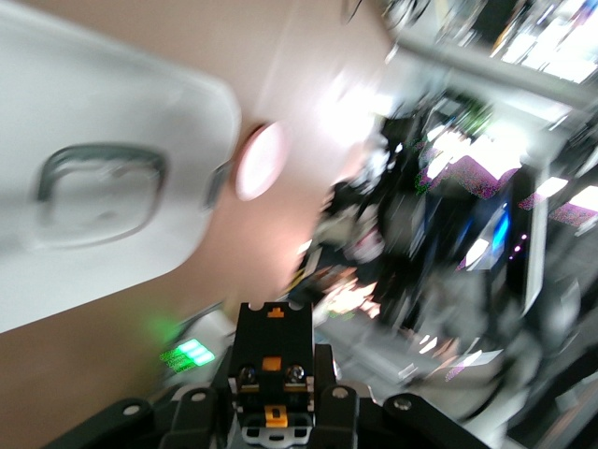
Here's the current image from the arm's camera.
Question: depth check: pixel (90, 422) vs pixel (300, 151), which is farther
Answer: Pixel (300, 151).

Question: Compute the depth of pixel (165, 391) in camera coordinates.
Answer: 1.026 m.

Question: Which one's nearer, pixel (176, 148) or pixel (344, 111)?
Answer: Pixel (176, 148).

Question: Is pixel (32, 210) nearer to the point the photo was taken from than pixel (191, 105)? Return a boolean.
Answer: True

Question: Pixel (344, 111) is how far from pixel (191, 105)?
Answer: 0.945 m.

